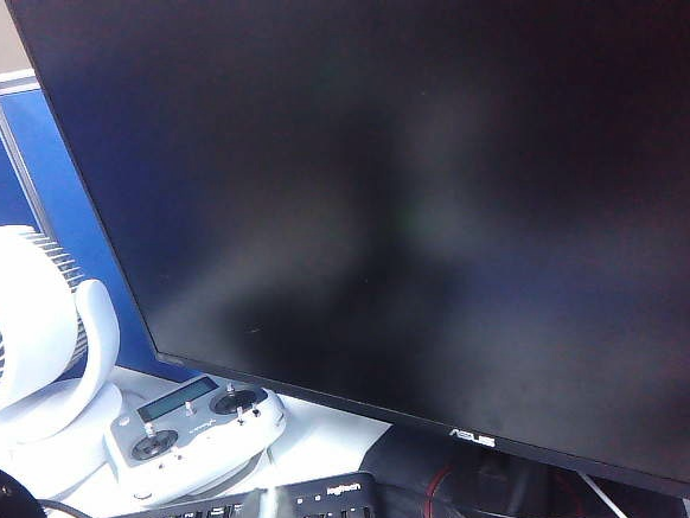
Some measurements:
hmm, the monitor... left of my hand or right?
Right
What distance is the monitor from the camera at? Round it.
Around 29 centimetres
